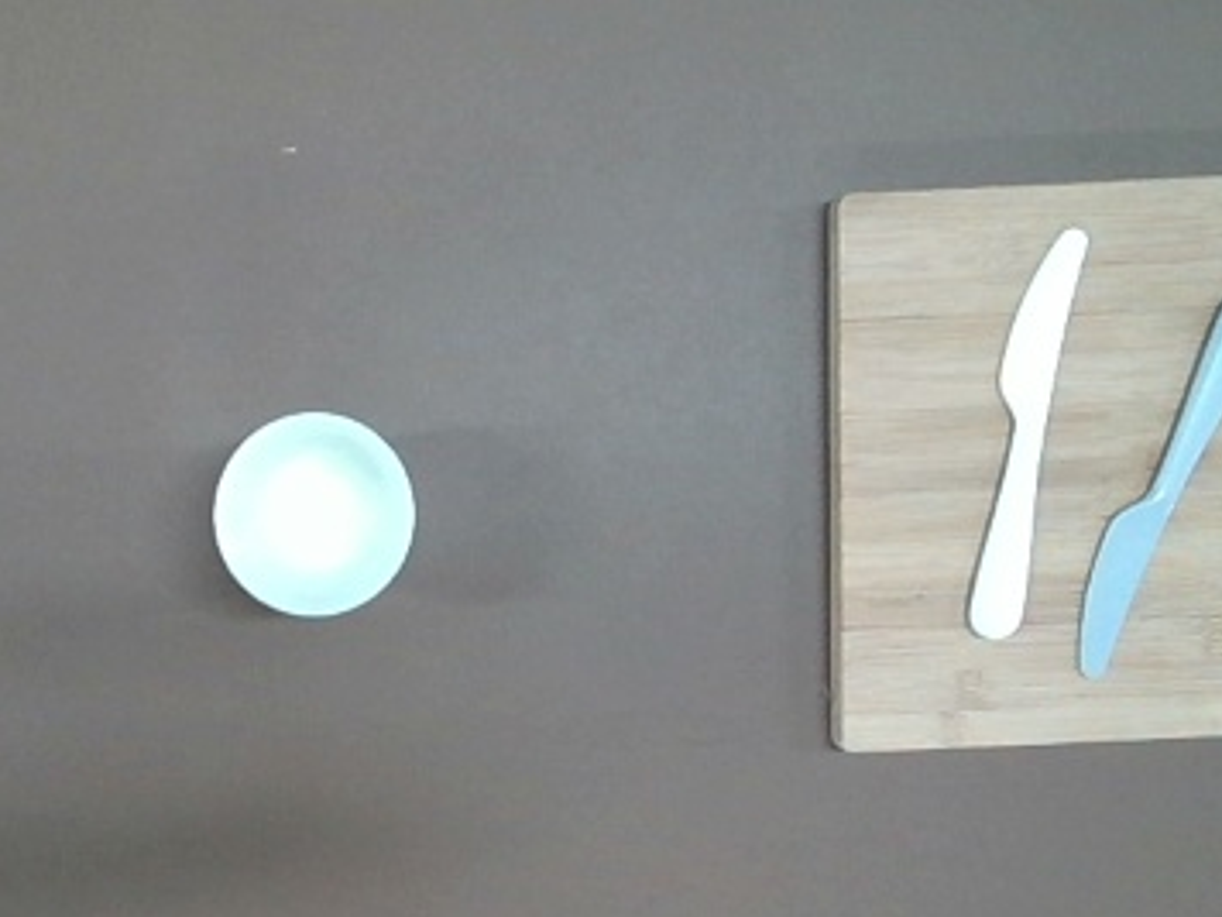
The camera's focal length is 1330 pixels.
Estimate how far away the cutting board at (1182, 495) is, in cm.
56.8
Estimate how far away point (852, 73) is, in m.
0.552
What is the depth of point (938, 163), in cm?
55.7
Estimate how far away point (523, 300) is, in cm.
56.6
